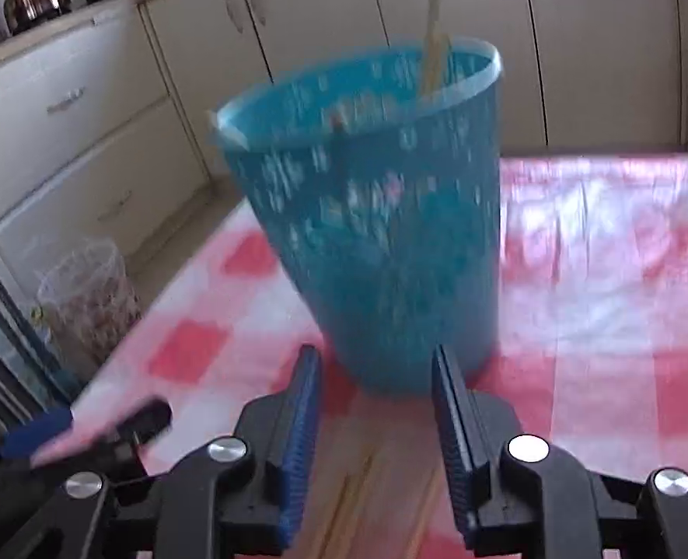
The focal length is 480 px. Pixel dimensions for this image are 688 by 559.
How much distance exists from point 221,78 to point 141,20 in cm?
34.4

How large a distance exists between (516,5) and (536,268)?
3.039 feet

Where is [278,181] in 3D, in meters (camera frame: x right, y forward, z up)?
(-0.025, 0.176, 0.037)

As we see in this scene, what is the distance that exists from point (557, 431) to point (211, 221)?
4.688 ft

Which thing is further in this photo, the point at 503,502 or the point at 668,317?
the point at 668,317

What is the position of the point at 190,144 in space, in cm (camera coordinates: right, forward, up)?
(-52.9, 152.5, 44.9)

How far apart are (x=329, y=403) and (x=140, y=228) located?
1.260 metres

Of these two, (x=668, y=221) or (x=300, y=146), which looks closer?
(x=300, y=146)

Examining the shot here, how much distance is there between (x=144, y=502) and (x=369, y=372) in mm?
186

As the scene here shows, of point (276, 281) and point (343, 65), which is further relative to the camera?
point (276, 281)

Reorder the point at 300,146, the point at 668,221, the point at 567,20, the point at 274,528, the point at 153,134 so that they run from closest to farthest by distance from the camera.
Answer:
1. the point at 274,528
2. the point at 300,146
3. the point at 668,221
4. the point at 567,20
5. the point at 153,134

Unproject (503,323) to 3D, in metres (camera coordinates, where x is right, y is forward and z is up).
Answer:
(0.097, 0.281, -0.028)

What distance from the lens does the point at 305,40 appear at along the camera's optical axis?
3.858 feet

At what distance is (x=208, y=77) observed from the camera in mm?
1345

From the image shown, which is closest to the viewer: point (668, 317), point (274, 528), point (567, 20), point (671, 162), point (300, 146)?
point (274, 528)

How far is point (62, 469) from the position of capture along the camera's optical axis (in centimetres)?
15.4

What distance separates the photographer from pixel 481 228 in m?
0.201

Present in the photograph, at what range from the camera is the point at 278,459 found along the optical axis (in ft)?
0.262

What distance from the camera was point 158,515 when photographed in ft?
0.216

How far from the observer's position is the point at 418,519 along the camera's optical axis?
201 millimetres

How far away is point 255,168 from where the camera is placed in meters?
0.178

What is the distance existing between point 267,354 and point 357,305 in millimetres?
129

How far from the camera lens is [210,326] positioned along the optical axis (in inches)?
14.02
